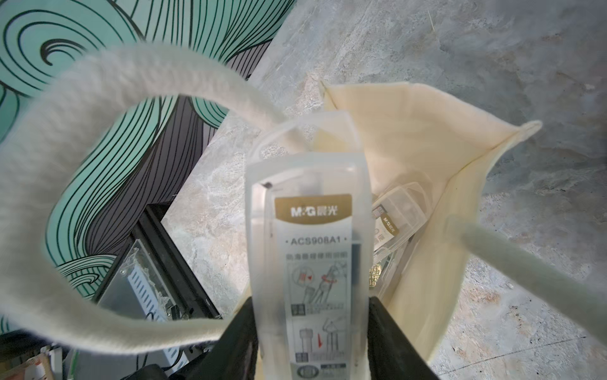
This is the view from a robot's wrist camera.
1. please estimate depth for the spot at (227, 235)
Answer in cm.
~36.1 centimeters
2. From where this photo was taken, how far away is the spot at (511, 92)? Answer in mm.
~242 millimeters
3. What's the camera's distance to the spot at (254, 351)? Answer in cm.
~7.9 centimeters
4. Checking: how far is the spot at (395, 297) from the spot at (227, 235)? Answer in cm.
~26.6 centimeters
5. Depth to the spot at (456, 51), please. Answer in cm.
~26.9 centimeters
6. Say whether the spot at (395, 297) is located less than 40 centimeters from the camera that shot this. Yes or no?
yes
